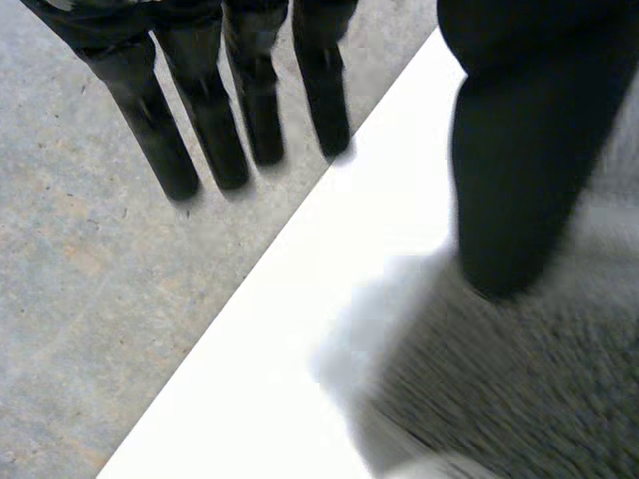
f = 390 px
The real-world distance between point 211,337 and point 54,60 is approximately 32.6 centimetres.
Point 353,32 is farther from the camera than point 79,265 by 11.8 centimetres.
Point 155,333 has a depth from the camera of 44.3 centimetres.
